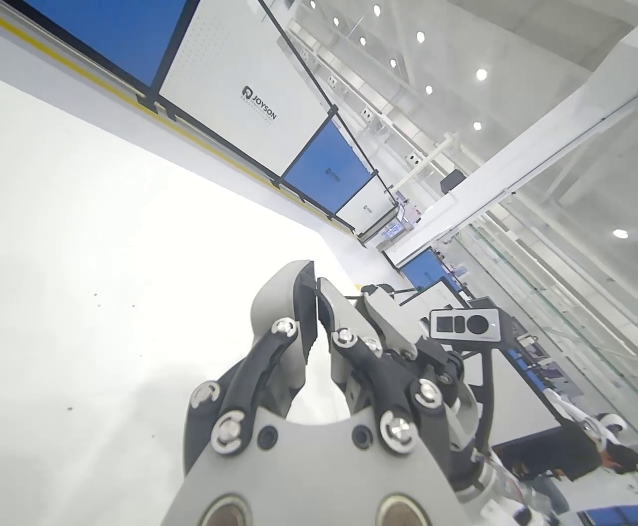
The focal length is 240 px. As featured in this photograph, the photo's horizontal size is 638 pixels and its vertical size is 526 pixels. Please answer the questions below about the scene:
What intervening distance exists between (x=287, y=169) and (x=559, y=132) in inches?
128.60

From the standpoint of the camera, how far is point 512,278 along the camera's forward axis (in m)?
4.821

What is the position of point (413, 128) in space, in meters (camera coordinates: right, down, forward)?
(2.315, -3.561, 5.337)

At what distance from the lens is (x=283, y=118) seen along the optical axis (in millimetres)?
1910

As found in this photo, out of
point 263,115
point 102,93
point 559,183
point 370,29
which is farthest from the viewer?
point 370,29

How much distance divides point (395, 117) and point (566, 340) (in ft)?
20.107

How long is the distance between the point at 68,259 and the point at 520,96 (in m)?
5.346

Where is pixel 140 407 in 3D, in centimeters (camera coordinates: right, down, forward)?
(-13.5, 9.9, 16.9)

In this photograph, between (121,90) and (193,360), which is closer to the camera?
(193,360)

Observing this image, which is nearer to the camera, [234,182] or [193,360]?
[193,360]

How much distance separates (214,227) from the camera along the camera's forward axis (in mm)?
371

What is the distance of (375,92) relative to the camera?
5.639 metres

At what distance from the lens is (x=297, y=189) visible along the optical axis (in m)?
2.636

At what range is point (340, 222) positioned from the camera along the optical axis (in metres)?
3.575

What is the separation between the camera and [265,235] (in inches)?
18.96

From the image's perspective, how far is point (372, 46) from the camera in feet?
16.076

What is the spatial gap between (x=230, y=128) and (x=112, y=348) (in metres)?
2.130

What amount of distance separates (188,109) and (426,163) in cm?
459.7

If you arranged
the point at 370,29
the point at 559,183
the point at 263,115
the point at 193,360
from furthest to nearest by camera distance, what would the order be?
the point at 370,29, the point at 559,183, the point at 263,115, the point at 193,360

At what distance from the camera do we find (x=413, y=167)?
5.177 m

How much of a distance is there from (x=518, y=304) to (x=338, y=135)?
5.140m

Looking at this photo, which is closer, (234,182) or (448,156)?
(234,182)

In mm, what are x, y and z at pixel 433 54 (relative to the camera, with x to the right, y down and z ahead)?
(2115, -4039, 3984)
